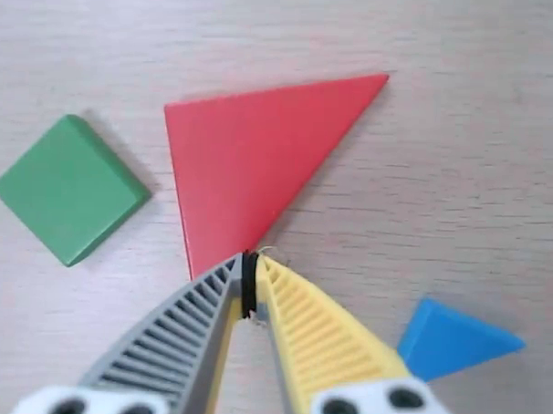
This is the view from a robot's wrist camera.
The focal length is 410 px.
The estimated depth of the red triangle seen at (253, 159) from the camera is 13.2 cm.
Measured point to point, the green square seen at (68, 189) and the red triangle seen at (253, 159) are 6.0 cm apart.
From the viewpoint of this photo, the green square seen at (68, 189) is 13.2 cm away.
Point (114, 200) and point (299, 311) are 7.1 cm apart.
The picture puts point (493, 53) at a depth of 12.9 cm.
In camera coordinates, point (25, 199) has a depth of 13.3 cm.
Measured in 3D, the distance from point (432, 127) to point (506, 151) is 2.5 cm.
